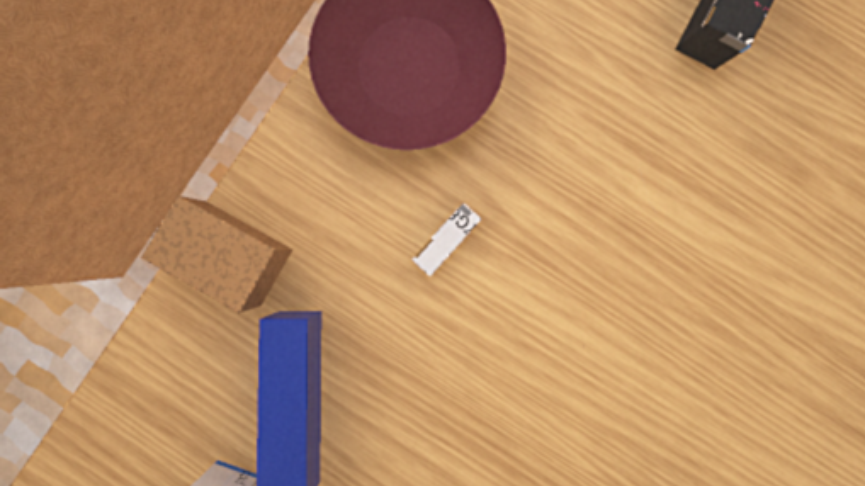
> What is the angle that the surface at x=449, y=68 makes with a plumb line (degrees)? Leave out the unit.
90
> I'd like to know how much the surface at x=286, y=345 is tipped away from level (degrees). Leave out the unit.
0
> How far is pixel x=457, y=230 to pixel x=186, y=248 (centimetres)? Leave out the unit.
17.2
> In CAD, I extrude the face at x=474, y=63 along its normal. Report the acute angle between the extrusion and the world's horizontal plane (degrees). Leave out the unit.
50
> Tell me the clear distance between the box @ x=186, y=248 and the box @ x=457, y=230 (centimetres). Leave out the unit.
8.3
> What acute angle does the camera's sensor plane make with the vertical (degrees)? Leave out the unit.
90
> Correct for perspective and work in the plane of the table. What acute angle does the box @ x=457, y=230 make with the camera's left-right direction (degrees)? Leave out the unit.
48
